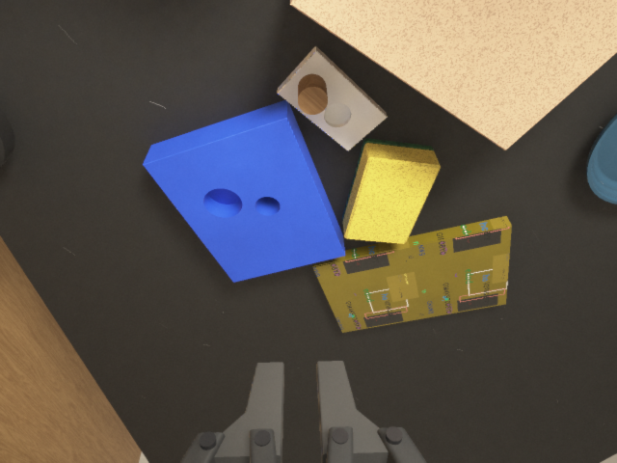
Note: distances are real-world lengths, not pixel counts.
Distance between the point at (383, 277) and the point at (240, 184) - 198 mm
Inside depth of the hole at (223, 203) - 18 mm
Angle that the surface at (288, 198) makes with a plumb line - 90°
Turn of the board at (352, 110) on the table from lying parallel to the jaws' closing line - 42°
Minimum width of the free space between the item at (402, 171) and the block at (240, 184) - 6 mm
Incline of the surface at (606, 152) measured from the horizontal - 0°
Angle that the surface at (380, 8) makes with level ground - 0°
